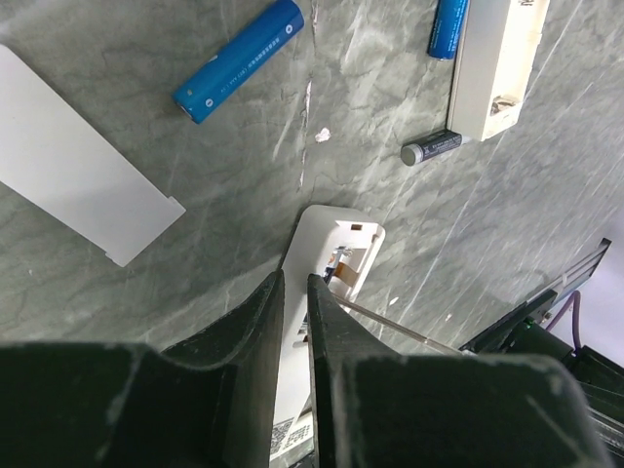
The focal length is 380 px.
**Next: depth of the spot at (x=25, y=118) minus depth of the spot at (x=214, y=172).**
-3.9 centimetres

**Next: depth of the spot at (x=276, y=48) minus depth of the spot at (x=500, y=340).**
-34.9 centimetres

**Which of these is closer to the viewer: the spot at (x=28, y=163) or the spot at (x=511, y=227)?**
The spot at (x=28, y=163)

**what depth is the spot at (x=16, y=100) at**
8.4 centimetres

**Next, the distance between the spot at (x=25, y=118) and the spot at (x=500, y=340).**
49.7 centimetres

